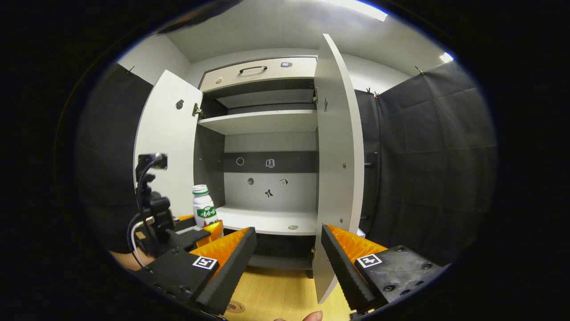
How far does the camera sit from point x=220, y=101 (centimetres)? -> 59 cm
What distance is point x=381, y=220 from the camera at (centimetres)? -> 91 cm
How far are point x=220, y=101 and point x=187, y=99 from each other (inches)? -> 9 in
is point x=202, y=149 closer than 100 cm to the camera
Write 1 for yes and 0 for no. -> 1
